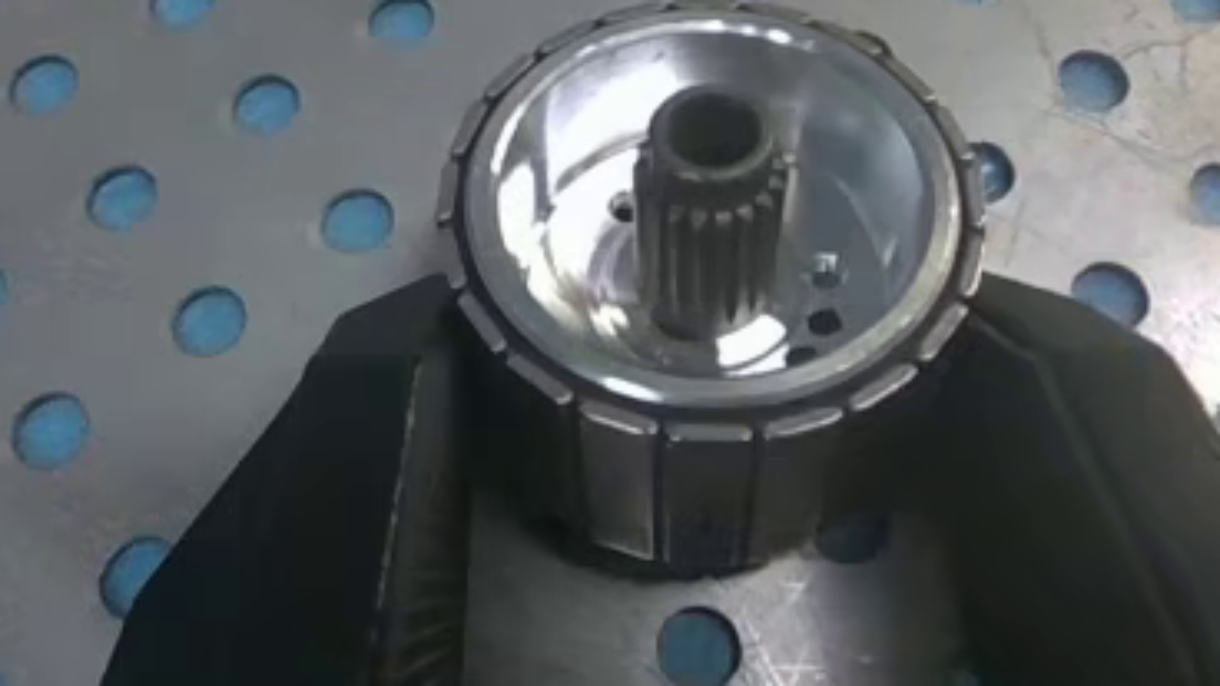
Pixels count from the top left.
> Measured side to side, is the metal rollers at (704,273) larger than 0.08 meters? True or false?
False.
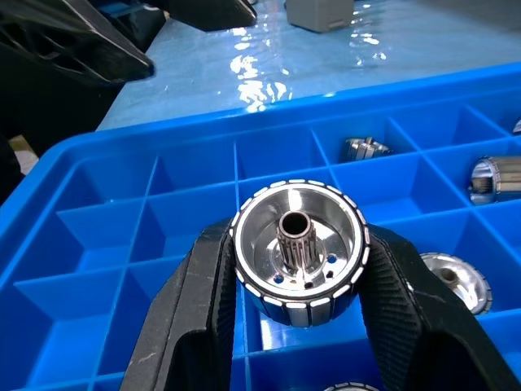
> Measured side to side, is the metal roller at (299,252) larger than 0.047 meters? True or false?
False.
